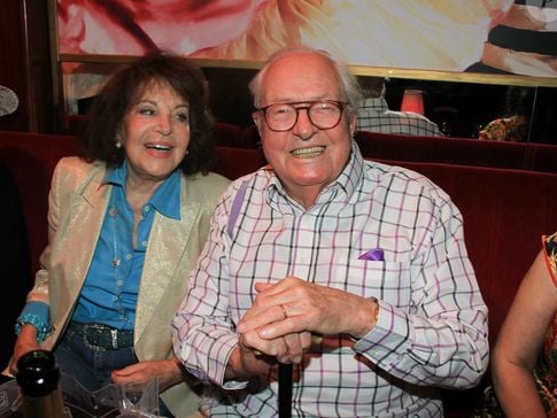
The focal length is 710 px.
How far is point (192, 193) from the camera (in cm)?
138.3
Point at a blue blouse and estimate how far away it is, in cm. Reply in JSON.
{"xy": [115, 258], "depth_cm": 134.9}
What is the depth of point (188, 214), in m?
1.350
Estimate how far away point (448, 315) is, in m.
1.029
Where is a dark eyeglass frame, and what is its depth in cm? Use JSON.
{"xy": [302, 107], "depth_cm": 112.8}
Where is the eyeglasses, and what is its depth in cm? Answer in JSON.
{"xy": [292, 113], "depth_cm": 113.7}
